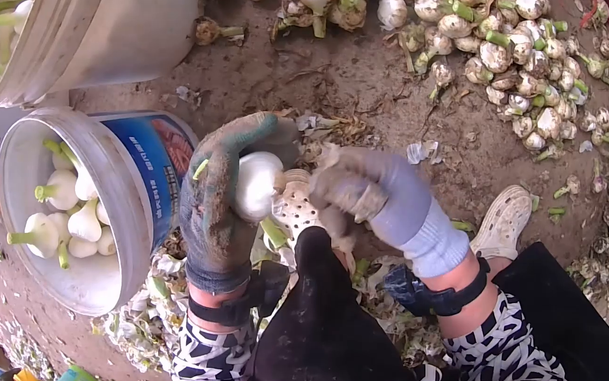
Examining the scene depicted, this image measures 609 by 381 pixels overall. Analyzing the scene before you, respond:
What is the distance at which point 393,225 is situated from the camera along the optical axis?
20.4 centimetres

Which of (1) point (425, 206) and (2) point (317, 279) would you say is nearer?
(1) point (425, 206)

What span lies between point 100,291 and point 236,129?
1.217ft

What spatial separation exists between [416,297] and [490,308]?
0.273ft

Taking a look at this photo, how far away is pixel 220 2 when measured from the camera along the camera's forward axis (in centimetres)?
43.6

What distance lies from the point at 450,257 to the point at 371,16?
16.20 inches

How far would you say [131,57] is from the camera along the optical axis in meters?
0.334

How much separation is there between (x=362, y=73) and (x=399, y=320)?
51.2cm

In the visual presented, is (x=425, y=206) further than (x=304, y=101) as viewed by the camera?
No

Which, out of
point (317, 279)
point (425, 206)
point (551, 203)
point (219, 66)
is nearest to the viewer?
point (425, 206)

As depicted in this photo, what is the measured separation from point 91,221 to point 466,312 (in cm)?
49.5

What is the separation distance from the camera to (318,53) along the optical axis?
0.460m

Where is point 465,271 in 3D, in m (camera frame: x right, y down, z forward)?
(0.144, 0.074, 0.223)

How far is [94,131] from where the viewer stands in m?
0.246

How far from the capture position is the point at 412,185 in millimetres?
211

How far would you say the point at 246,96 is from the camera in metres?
0.495

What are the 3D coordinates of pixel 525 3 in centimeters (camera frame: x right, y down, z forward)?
(40.9, -32.9, 32.4)

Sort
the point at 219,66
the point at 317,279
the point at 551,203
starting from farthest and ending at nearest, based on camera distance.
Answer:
the point at 551,203 → the point at 219,66 → the point at 317,279

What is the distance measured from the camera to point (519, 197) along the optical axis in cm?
47.3

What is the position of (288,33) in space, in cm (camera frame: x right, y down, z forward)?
(-2.6, -26.7, 44.4)

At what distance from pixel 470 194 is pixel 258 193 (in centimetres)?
50.8

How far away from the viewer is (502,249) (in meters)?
0.469
